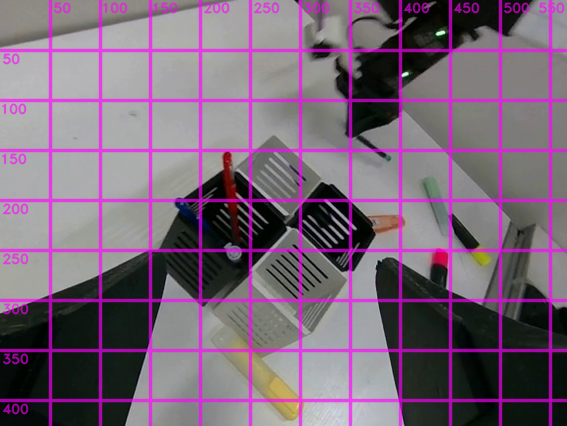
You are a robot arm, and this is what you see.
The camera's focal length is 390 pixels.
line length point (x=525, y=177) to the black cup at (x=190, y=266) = 76 cm.
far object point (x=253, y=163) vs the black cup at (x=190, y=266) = Point (x=253, y=163).
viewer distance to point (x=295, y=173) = 46 cm.
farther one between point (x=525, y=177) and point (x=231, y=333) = Point (x=525, y=177).
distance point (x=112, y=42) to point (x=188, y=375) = 46 cm.
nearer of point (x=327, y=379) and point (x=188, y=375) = Point (x=188, y=375).
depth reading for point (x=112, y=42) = 54 cm.
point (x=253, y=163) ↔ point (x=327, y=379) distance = 26 cm.
